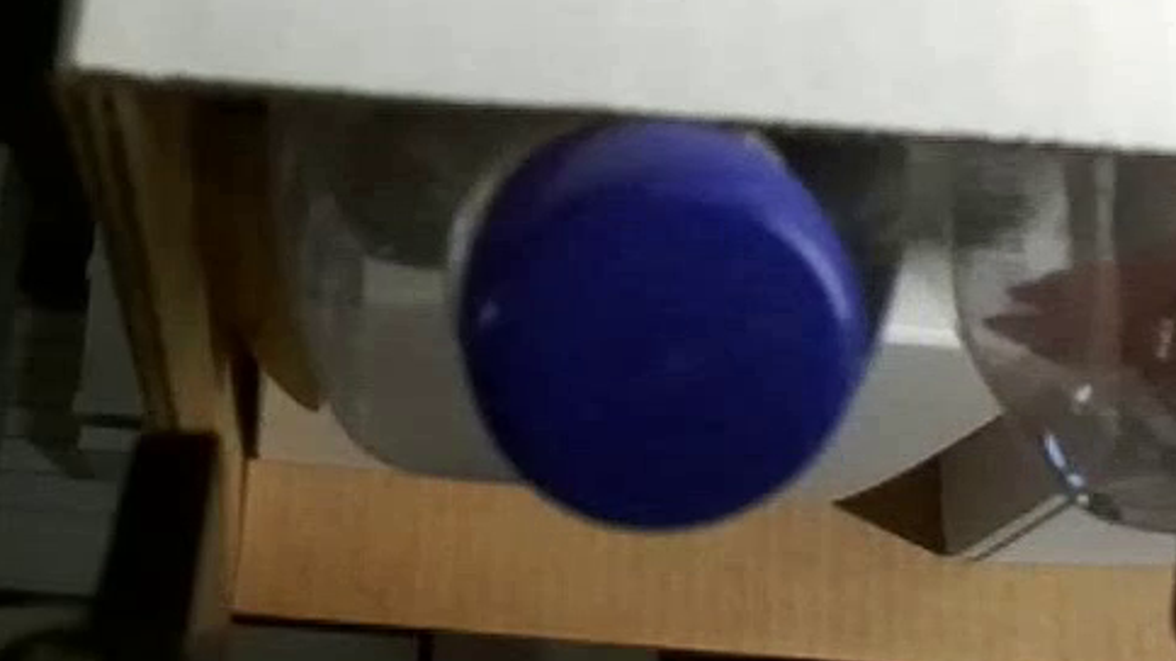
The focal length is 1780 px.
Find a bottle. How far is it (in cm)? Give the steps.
Pixel: (584, 285)
Edges: (564, 504), (590, 119)
Apparent size = √((590 - 564)² + (504 - 119)²) = 386 px
Real size ≈ 3.1 cm
Distance from the camera = focal length · real size / apparent size = 1780 · 3.1 / 386 = 14.3 cm
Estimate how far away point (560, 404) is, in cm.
13.7
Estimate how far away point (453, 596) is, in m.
0.44
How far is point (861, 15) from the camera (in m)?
0.15
